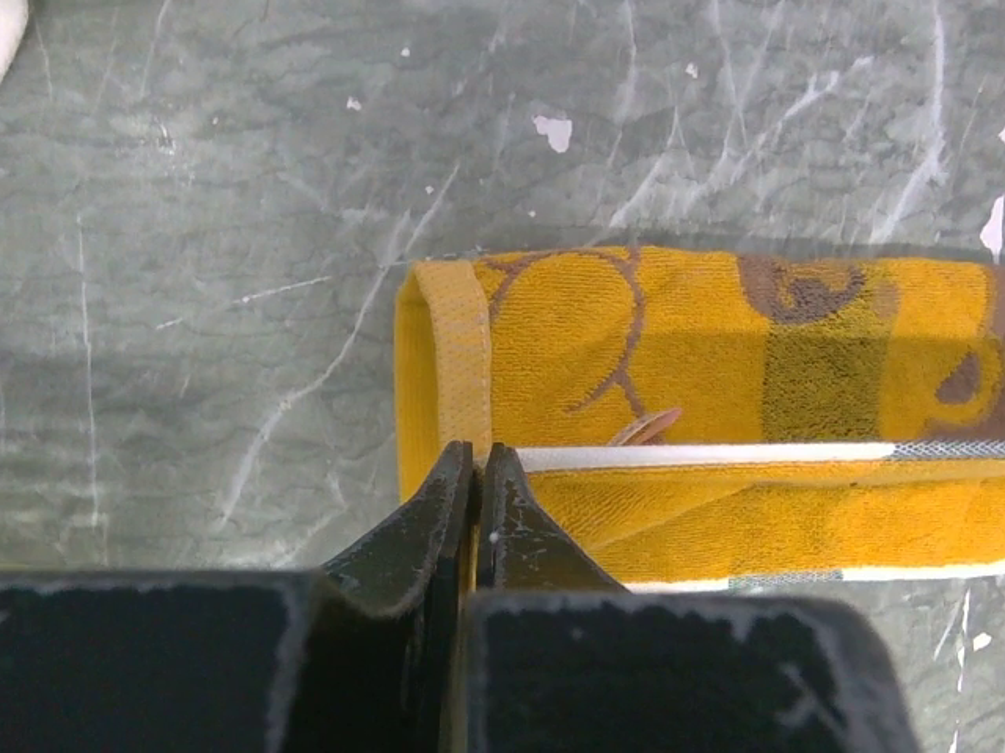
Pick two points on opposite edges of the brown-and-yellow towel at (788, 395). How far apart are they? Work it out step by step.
True size ≈ 11.2 cm
Edges: (788, 262), (788, 576)
Apparent size = 576 - 262 = 314 px
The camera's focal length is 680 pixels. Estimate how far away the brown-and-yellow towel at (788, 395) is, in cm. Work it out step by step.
Distance from the camera = focal length * true size / apparent size = 680 * 11.2 / 314 = 24.3 cm
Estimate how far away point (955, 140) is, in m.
0.25
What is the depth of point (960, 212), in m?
0.26
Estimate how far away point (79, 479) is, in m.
0.19
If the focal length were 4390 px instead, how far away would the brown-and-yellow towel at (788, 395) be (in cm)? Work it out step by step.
Distance from the camera = focal length * true size / apparent size = 4390 * 11.2 / 314 = 156.6 cm
